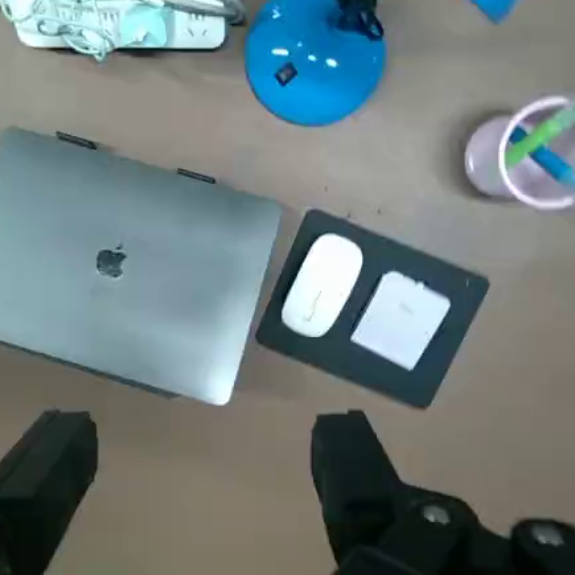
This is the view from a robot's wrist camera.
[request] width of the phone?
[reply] Roughly 7.5 cm.
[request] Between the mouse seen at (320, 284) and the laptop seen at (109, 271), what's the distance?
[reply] Roughly 21.5 cm.
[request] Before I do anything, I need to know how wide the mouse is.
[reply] Roughly 5.8 cm.
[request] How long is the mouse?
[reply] Roughly 11.4 cm.
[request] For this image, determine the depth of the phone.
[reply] Roughly 53.6 cm.
